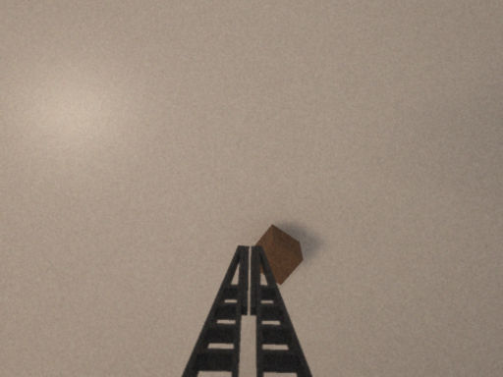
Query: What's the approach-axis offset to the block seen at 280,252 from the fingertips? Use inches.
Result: 4.2 inches
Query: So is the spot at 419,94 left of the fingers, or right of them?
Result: Right
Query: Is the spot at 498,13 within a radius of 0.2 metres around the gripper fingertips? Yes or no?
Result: No
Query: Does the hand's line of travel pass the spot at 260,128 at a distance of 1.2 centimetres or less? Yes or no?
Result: No
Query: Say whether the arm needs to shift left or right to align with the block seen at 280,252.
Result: Right
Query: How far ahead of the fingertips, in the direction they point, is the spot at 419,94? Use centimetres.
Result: 14.3 centimetres
